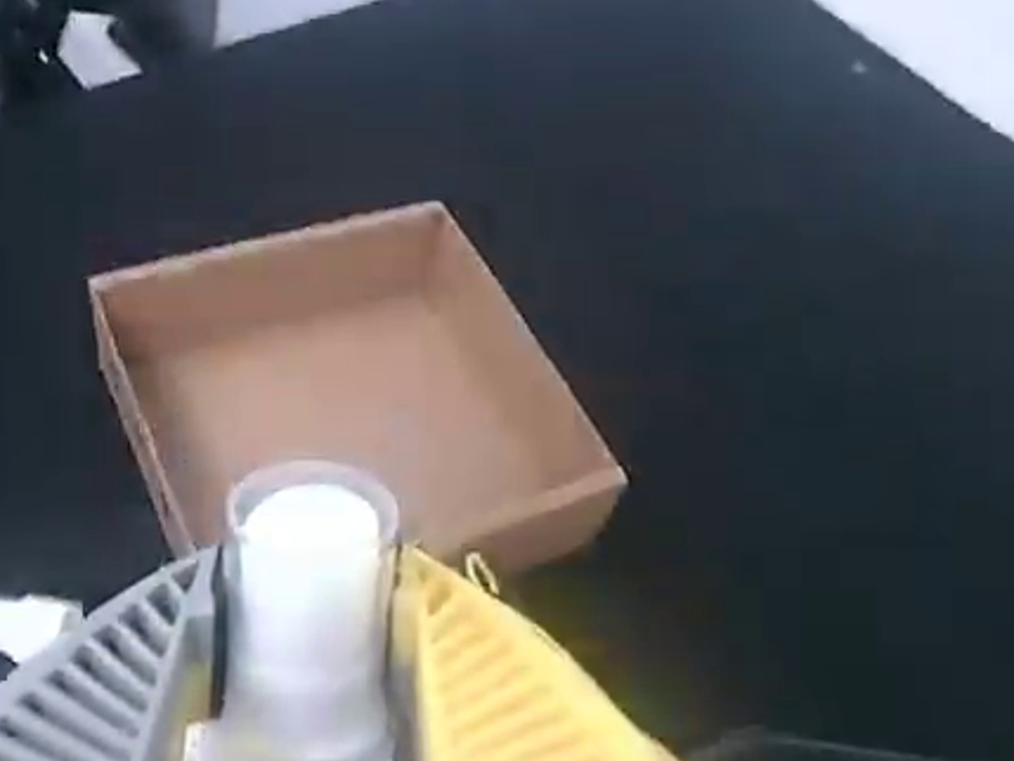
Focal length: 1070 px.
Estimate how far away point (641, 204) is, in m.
0.546
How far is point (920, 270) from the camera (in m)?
0.535
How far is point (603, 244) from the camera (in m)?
0.529
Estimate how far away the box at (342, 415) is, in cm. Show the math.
Actual size ~ 16.9 cm
Opposite edges: (138, 461), (554, 368)
Size in pixels = sqrt((554 - 138)**2 + (461 - 368)**2) = 426 px
Distance from the camera = focal length * actual size / size in pixels = 1070 * 16.9 / 426 = 42.4 cm
